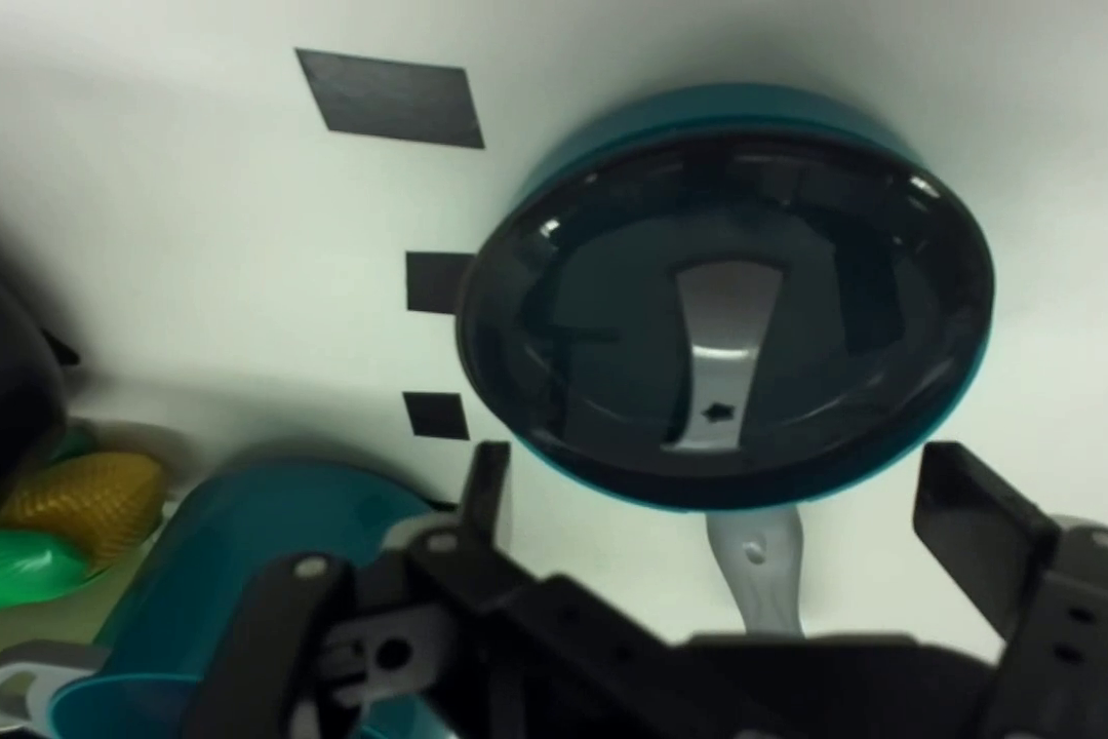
How about the lid at 722,316, does it exceed 24 cm across?
No
How far does the lid at 722,316 lie from the point of view of this shot? (Unit: cm)
16.6
